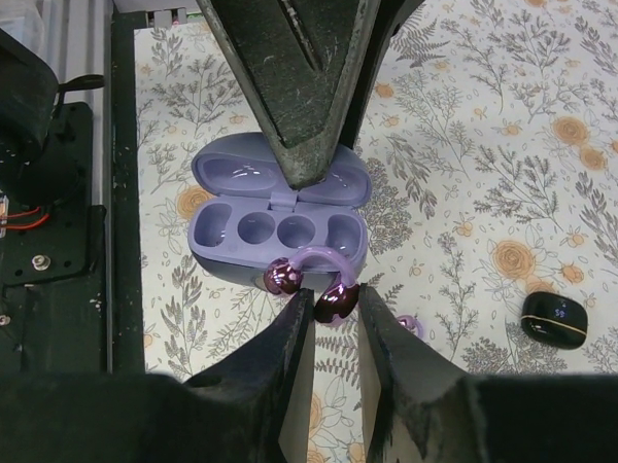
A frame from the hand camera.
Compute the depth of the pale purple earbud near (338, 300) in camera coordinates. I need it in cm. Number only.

13.7

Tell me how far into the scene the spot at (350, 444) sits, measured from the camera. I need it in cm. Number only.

33.4

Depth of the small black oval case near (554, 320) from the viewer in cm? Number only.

35.1

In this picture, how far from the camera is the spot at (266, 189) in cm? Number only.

16.3

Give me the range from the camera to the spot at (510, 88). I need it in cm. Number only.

50.2

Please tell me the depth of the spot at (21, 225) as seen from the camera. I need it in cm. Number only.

41.3

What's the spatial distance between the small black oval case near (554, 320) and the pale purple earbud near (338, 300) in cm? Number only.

29.4

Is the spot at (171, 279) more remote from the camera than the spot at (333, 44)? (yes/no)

Yes.

